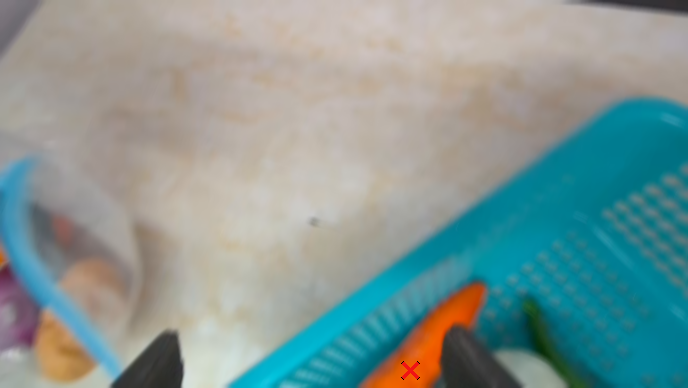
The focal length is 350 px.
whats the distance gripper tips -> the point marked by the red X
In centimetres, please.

19.7

